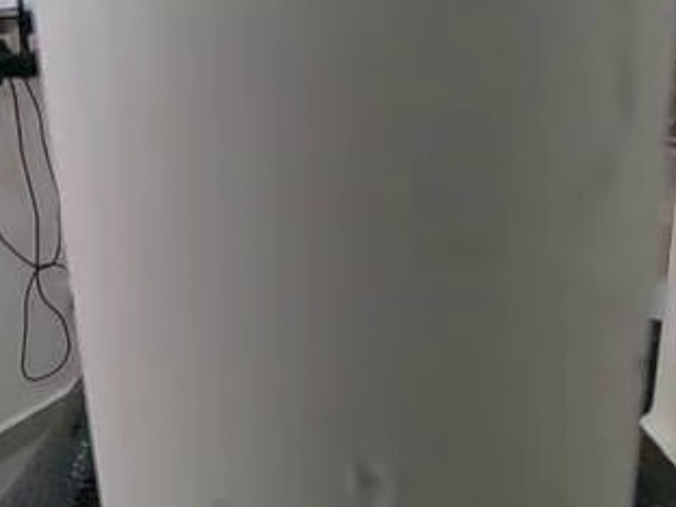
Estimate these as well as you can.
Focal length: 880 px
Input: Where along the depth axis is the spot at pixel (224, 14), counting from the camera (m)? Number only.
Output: 0.052
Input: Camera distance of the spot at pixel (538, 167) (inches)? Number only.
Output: 2.2
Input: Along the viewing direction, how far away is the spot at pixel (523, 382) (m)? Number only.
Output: 0.061
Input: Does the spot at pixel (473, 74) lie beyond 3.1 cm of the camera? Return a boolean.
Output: true
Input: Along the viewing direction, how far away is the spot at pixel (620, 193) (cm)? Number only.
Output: 6.0
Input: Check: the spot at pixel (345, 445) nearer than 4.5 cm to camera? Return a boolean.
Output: false
